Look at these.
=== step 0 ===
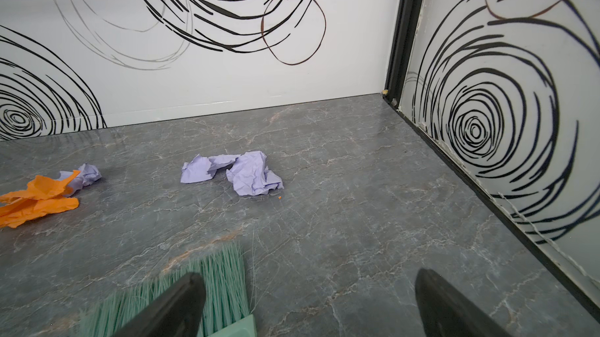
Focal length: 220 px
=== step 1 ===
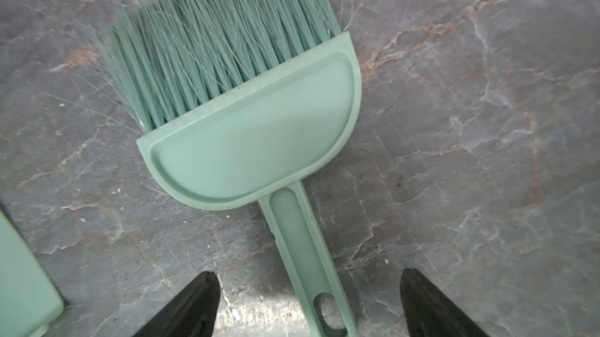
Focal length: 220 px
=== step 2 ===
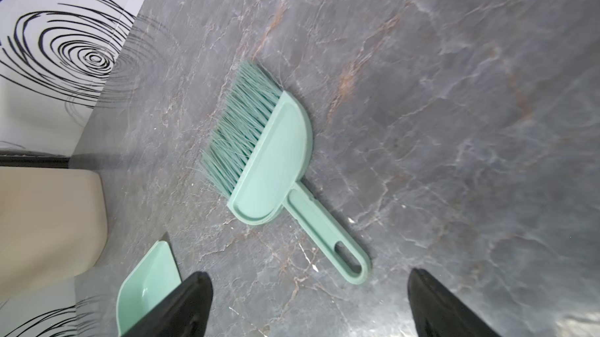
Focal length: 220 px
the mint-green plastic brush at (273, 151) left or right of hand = left
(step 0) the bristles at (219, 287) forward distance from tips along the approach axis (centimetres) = 6
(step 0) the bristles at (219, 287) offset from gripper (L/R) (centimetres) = 8 to the left
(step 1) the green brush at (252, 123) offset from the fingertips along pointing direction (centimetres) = 5
